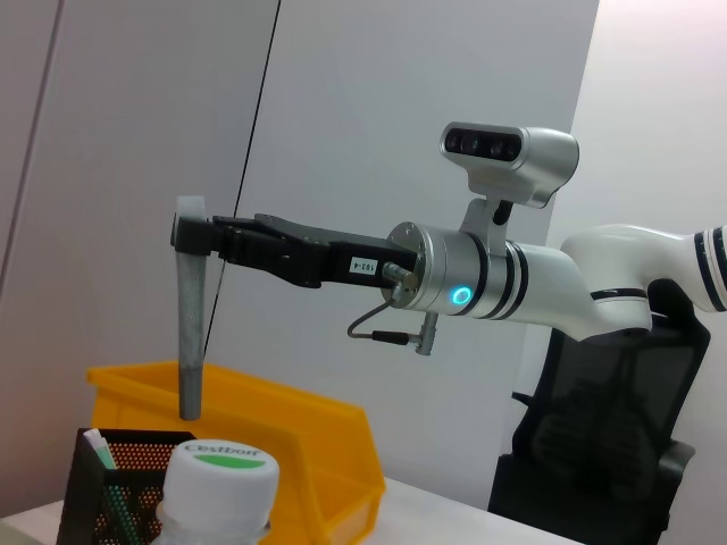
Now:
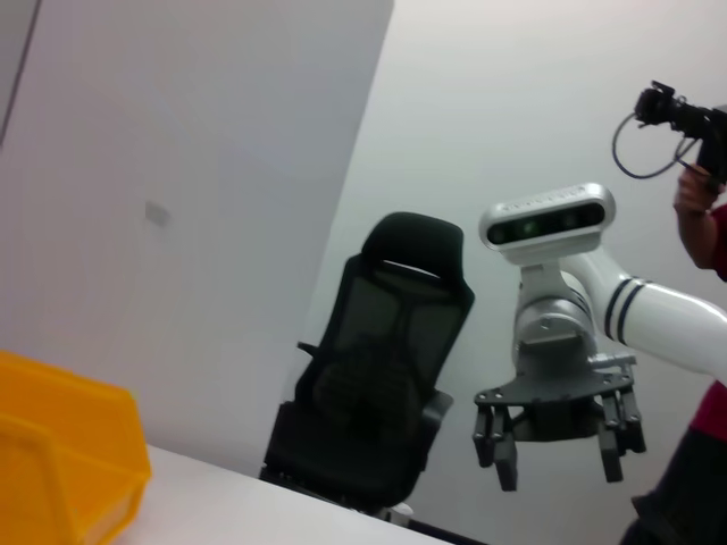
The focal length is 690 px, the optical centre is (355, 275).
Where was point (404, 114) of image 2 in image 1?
[609, 147]
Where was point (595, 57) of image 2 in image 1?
out of view
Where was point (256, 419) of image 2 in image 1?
[479, 451]
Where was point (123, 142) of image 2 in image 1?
[339, 190]
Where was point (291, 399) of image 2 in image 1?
[509, 451]
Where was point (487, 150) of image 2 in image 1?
[709, 174]
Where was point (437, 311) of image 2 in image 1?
[667, 353]
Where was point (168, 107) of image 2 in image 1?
[377, 152]
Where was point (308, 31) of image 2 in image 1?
[506, 61]
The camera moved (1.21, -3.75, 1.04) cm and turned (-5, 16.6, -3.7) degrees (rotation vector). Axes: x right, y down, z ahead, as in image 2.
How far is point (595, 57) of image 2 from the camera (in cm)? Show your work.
In image 1: out of view, so can't triangulate
Estimated depth ≈ 248.1 cm
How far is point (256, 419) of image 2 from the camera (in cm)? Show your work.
In image 1: (479, 451)
Lens distortion: small
With the camera's turn undone = (479, 451) rotated by (5, -16.6, 3.7) degrees = (268, 388)
Disparity in y = 388 − 419 = -31 px
Pixels from centre = 388 − 275 = 113 px
Depth = (focal length × move down − pixels from centre × move ahead) / disparity = (690 × (-3.75) − 113 × 1.04) / (-31) = (-2587.5 − 117.52) / (-31) = -2705.02 / (-31) = 87.3 cm
